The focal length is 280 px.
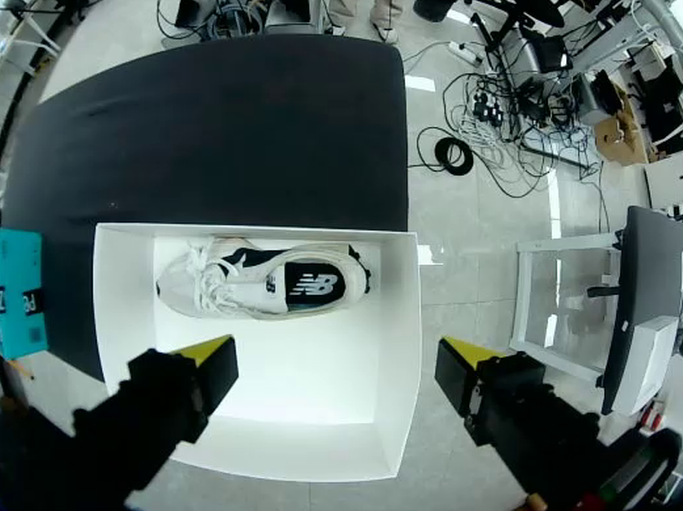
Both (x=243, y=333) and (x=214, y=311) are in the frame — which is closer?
(x=214, y=311)

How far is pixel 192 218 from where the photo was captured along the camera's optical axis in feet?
1.251

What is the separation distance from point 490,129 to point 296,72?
4.083 ft

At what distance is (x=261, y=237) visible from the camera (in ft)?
1.149

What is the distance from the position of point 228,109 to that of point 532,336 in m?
1.657

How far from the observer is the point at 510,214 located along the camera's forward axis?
1.219 metres

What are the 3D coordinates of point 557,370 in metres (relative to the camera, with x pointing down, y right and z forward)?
(0.764, 1.394, 1.258)

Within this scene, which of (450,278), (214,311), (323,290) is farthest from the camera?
(450,278)

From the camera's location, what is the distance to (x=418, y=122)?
3.887 ft

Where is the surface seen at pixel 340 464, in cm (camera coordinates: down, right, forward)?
(28.3, 0.0, 29.3)

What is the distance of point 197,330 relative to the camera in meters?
0.377

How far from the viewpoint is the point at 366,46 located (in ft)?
1.324

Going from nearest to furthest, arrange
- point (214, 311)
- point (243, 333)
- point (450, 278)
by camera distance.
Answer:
point (214, 311) < point (243, 333) < point (450, 278)

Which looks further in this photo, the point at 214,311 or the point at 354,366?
the point at 354,366

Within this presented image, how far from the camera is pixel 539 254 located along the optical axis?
1.214m

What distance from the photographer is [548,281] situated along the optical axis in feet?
4.021

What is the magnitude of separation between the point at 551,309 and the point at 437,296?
0.787m

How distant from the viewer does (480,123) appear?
120.2cm

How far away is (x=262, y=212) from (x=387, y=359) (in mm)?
274

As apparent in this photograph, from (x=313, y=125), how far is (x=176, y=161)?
23.8 centimetres

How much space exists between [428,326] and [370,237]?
3.317 ft

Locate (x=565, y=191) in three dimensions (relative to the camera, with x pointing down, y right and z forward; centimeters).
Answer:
(-36.7, 137.9, 124.5)

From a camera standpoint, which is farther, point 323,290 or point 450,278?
point 450,278
